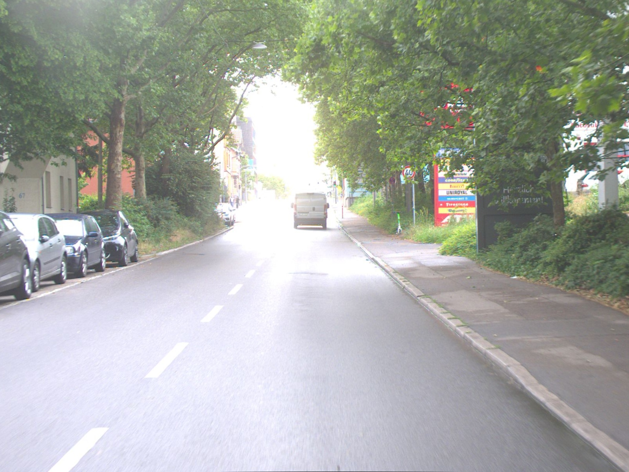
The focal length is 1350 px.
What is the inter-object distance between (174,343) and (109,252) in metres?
17.6

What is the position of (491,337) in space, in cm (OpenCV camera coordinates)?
(203, 116, 1542)

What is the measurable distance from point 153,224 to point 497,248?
1309 centimetres

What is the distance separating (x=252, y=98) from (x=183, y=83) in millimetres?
23790

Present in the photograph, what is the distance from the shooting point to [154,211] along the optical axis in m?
45.3

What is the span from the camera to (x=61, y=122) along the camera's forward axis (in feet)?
139

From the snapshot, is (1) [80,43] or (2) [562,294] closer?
(2) [562,294]

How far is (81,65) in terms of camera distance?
38780 mm

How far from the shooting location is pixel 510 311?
18733mm

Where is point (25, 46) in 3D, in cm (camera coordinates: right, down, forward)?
(-820, -535, 3829)

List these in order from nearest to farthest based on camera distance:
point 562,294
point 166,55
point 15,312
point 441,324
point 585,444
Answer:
point 585,444 < point 441,324 < point 15,312 < point 562,294 < point 166,55

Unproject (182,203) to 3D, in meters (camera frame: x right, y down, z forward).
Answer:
(-5.02, -1.22, 51.24)

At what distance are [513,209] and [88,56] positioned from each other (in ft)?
41.9

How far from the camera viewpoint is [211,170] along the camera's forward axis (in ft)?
202

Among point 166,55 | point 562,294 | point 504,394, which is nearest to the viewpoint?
point 504,394

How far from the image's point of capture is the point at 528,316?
18.0 m

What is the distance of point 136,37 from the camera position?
1611 inches

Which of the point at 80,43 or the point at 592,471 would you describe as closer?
the point at 592,471

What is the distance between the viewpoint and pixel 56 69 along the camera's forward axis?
41.2 metres

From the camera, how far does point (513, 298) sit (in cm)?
2116

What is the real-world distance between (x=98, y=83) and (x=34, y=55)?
6.67 ft

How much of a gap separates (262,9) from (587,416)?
46.2 meters

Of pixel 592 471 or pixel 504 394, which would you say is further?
pixel 504 394
